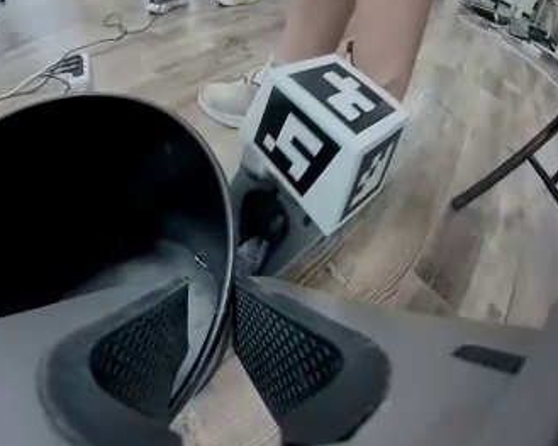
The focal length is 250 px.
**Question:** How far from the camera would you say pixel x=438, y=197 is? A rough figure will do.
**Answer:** The camera is 49 centimeters from pixel x=438, y=197.

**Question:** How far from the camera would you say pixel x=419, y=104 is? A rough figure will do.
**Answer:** The camera is 65 centimeters from pixel x=419, y=104.

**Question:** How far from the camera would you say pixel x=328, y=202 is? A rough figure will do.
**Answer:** The camera is 15 centimeters from pixel x=328, y=202.

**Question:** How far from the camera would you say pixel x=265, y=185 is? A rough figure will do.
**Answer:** The camera is 22 centimeters from pixel x=265, y=185.

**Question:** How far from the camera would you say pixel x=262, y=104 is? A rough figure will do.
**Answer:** The camera is 14 centimeters from pixel x=262, y=104.

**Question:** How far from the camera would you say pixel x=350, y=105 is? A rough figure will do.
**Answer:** The camera is 13 centimeters from pixel x=350, y=105.

